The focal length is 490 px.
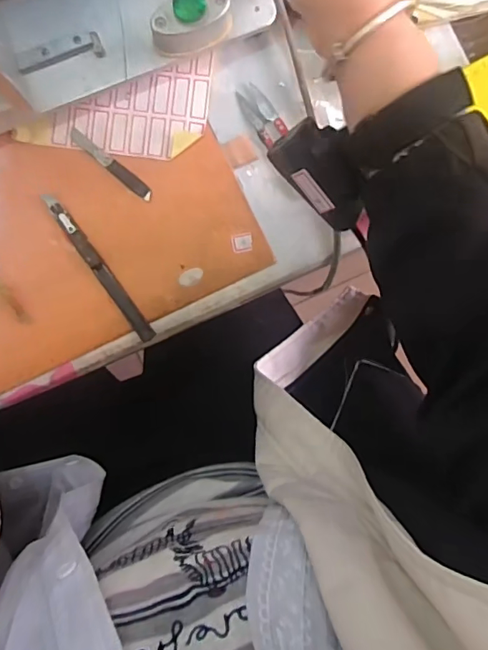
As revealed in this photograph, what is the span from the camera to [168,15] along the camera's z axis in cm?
34.6

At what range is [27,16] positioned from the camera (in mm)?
367

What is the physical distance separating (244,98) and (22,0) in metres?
0.18

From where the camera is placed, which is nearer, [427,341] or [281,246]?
[427,341]

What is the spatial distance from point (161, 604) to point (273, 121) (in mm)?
344

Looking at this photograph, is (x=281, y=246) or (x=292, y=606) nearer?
(x=292, y=606)

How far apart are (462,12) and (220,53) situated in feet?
0.64

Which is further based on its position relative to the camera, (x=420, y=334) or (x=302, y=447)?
(x=302, y=447)

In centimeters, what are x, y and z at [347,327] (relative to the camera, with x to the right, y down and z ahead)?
(11.3, 0.3, 53.9)

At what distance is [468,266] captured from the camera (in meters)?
0.25

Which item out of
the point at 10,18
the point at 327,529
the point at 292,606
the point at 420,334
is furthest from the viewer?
the point at 10,18

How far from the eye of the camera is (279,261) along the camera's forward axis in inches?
15.45

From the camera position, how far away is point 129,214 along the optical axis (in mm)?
385

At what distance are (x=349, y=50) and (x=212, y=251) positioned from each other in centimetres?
17.7

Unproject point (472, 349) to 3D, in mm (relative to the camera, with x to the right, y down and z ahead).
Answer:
(120, 13, 257)

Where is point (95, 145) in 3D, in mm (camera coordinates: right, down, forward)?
(-117, -141, 386)

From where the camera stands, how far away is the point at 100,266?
0.38 metres

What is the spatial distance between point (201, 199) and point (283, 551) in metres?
0.26

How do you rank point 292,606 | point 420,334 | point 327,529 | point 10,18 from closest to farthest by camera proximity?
point 292,606 → point 327,529 → point 420,334 → point 10,18

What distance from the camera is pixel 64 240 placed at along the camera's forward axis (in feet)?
1.25

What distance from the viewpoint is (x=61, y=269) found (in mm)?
379

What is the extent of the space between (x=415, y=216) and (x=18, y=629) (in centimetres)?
30.8

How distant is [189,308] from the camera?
0.39 m
